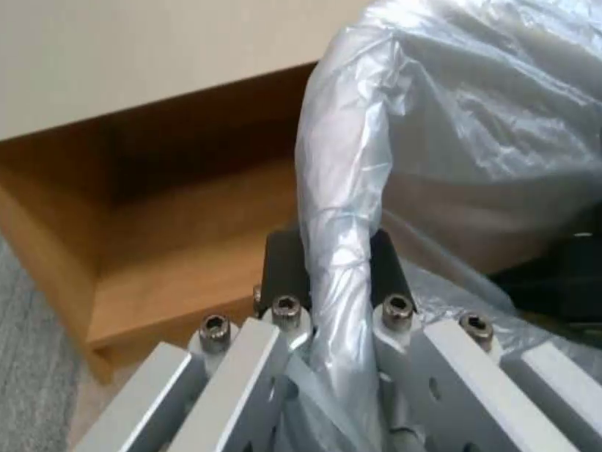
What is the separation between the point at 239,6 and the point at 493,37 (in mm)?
186

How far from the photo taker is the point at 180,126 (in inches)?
24.50

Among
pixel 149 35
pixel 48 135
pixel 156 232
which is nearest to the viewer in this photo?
pixel 149 35

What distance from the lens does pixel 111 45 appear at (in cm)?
25.2

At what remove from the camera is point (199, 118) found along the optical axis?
2.046ft

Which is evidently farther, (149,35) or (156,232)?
(156,232)

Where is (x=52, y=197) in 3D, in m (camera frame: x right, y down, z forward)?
(-0.272, -0.024, 0.379)

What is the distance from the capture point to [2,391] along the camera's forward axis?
0.456m

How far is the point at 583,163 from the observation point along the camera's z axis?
154mm

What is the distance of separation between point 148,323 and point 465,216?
367 millimetres

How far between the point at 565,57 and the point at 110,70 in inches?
10.86

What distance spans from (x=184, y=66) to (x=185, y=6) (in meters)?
0.034

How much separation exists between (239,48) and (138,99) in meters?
0.086

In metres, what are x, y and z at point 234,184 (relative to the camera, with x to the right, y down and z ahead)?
(-0.104, -0.048, 0.553)

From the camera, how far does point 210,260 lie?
46.7cm

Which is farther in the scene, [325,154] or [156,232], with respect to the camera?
[156,232]

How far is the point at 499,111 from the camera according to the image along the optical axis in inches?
5.80

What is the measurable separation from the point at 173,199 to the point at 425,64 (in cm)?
47.4

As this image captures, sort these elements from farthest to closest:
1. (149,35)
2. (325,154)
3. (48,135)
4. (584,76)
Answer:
(48,135) > (149,35) > (584,76) > (325,154)

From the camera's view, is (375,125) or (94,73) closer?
(375,125)

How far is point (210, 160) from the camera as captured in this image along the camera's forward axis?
0.592 metres

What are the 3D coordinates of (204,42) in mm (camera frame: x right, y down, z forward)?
(-74, -105, 268)

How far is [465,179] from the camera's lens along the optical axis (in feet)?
0.531
